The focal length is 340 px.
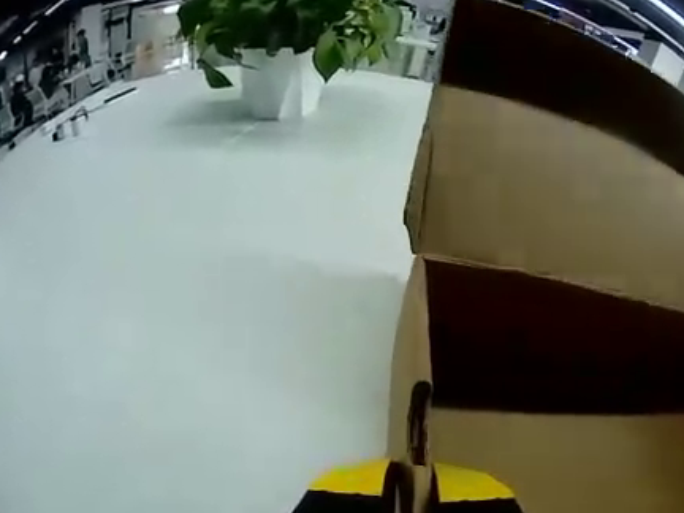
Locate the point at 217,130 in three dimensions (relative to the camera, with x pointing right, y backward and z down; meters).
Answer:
(-0.206, -0.487, -0.205)

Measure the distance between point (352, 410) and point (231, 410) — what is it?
0.237 feet

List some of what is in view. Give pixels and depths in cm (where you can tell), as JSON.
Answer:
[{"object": "brown cardboard shoe box", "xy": [588, 483], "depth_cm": 11.9}, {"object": "potted plant", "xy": [287, 30]}, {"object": "white table", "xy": [160, 306], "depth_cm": 22.9}]

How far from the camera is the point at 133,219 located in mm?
311

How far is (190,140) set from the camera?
0.46 meters

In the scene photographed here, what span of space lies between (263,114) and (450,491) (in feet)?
1.85

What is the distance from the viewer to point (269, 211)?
32.1 cm

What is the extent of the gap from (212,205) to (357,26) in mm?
338

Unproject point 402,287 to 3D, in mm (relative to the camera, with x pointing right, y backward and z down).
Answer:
(47, -255, 24)

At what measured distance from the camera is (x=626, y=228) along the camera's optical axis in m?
0.13

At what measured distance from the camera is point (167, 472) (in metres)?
0.14

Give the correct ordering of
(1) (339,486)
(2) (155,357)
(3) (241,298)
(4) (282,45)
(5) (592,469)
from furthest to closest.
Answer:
(4) (282,45), (3) (241,298), (2) (155,357), (5) (592,469), (1) (339,486)

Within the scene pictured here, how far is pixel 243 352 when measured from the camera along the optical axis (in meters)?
0.20

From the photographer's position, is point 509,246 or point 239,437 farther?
point 239,437

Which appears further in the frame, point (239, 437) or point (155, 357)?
point (155, 357)

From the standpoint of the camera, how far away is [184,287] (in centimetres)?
24.4

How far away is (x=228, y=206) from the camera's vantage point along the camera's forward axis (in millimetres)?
326

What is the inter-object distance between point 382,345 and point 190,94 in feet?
2.56
